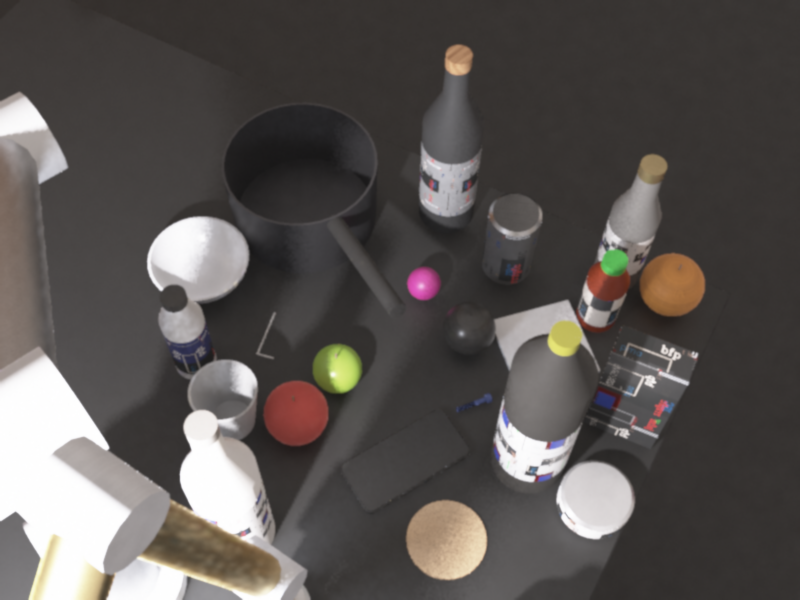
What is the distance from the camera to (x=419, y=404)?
1.256m

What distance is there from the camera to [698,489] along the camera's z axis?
218.3cm

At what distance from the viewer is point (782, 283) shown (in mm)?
2452

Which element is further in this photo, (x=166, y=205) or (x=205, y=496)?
(x=166, y=205)

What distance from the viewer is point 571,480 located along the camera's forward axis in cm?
117.1

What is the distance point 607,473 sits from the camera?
117.6 cm

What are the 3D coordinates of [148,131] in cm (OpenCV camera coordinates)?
(-36.6, -24.5, 147.5)

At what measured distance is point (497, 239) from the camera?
126.4 cm

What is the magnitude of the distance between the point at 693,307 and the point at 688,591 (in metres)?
0.999

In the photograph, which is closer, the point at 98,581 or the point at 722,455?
the point at 98,581

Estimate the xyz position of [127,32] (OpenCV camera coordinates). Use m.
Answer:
(-0.423, -0.415, 1.575)

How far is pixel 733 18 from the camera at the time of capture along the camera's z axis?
2909 mm

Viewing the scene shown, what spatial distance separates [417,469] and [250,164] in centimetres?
48.9

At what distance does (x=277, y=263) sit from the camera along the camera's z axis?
134.1cm

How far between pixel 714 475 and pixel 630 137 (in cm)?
94.5

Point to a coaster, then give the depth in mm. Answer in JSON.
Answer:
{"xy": [446, 540], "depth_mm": 1165}

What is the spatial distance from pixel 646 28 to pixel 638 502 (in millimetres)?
1416

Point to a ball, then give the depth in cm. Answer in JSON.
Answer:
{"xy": [424, 283], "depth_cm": 130.0}

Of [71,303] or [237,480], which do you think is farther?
[71,303]
